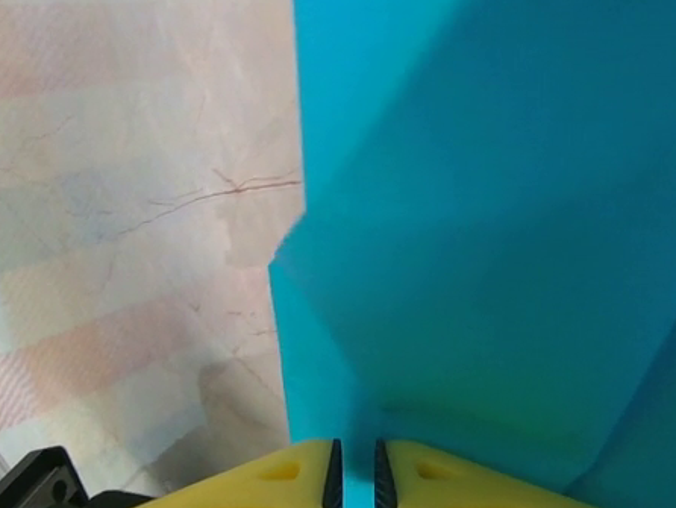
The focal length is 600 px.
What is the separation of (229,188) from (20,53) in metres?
0.101

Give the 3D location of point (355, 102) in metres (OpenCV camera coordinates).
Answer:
(0.002, -0.020, 0.078)

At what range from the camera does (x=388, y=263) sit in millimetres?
81

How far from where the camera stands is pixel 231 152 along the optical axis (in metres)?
0.107

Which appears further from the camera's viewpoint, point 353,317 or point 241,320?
point 241,320

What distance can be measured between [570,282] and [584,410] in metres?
0.015

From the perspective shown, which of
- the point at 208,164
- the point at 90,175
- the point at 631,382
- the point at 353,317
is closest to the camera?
the point at 631,382

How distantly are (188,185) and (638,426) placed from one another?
0.092m

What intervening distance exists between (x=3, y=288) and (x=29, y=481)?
0.471ft

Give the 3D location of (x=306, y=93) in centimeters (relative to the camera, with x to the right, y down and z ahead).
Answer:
(-0.4, -2.3, 8.5)

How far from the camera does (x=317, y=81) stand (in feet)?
0.270

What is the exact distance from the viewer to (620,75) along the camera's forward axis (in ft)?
0.170

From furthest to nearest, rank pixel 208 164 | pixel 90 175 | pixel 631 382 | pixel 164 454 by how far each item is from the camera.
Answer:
pixel 164 454 > pixel 90 175 > pixel 208 164 > pixel 631 382

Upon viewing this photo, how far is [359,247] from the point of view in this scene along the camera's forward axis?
3.33 inches

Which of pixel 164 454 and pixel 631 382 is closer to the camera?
pixel 631 382

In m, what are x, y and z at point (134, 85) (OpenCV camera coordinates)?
(-0.043, -0.036, 0.126)

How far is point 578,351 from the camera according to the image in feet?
0.210

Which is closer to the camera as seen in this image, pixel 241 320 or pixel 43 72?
pixel 241 320

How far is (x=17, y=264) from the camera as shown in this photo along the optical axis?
0.815ft

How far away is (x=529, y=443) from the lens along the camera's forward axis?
0.237 ft

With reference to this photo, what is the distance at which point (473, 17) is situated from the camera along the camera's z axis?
0.200ft

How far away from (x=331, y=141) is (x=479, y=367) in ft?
0.120
